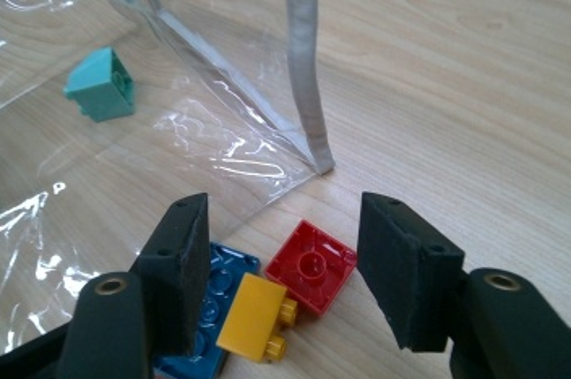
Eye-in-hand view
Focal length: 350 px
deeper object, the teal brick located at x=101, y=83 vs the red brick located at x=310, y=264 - The teal brick.
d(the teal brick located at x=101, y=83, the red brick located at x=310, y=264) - 16.6 centimetres.
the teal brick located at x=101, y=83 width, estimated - 3.9 centimetres.
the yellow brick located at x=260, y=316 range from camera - 14.3 centimetres.
